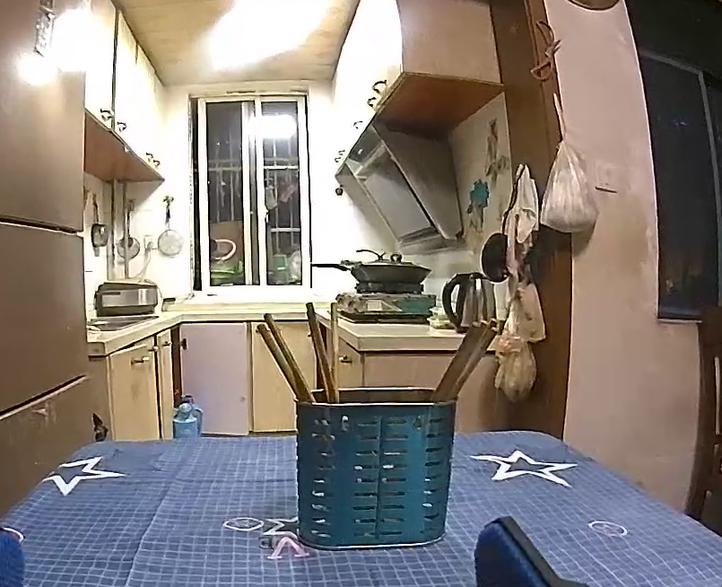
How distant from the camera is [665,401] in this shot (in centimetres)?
160.7

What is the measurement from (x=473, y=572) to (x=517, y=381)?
3.965 ft

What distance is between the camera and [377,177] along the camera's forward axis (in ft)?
9.072

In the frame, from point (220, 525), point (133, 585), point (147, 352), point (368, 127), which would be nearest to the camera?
point (133, 585)

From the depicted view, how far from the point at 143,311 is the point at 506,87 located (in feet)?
7.643

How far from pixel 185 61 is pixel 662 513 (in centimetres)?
326.1

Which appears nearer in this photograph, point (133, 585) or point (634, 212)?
point (133, 585)

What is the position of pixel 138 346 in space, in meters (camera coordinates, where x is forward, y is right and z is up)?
(1.974, -0.843, -0.189)

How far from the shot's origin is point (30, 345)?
0.910 m

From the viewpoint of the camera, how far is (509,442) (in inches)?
32.72

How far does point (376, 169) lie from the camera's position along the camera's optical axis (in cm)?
269.1

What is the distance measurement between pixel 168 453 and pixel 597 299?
1294mm

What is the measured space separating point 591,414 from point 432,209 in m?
1.144

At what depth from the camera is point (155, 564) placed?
0.418 m

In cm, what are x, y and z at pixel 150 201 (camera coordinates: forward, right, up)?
(336.3, -133.4, 62.7)

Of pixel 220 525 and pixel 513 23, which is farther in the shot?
pixel 513 23

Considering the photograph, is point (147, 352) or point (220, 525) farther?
point (147, 352)

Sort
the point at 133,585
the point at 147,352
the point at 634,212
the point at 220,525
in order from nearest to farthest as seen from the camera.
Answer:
the point at 133,585
the point at 220,525
the point at 634,212
the point at 147,352

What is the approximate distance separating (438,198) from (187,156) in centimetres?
187.6

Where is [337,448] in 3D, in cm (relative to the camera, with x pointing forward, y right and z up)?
(47.1, -1.9, -13.5)

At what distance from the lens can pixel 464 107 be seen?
82.15 inches

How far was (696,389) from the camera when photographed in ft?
5.363

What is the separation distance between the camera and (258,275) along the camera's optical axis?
3649 millimetres
